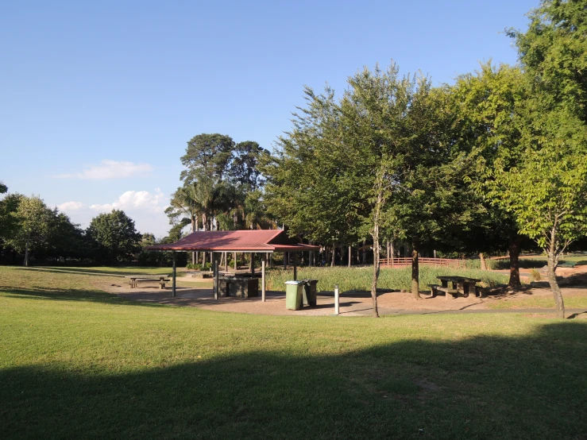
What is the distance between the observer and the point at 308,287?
57.3ft

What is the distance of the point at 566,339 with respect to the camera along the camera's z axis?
8328 millimetres

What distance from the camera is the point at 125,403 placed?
4.94 metres

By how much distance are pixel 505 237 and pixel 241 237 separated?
41.5ft

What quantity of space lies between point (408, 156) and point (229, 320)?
10.6 metres

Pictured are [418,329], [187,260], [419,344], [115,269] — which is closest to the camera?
[419,344]

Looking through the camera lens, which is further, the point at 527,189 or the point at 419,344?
the point at 527,189

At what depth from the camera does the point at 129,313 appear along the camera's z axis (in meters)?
12.8

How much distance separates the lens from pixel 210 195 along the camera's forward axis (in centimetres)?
5262

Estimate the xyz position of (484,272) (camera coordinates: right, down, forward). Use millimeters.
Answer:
(13881, 3788, 32469)

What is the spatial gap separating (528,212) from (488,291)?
9376 mm

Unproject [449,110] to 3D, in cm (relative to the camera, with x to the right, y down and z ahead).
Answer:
(681, -479, 1941)

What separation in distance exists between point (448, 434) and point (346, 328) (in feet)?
18.8

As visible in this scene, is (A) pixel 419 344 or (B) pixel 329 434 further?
(A) pixel 419 344

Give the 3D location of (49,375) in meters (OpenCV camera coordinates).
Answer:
(-3.17, 2.02, 5.80)

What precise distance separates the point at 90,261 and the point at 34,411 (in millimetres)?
67764

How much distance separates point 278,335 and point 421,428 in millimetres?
4749

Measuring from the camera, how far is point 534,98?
18281 millimetres

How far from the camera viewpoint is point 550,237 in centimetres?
1401

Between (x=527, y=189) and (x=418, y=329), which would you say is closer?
(x=418, y=329)

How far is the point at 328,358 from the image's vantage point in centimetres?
696

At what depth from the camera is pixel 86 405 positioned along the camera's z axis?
484 centimetres

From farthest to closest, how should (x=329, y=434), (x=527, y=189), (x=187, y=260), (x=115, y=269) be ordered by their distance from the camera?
1. (x=187, y=260)
2. (x=115, y=269)
3. (x=527, y=189)
4. (x=329, y=434)
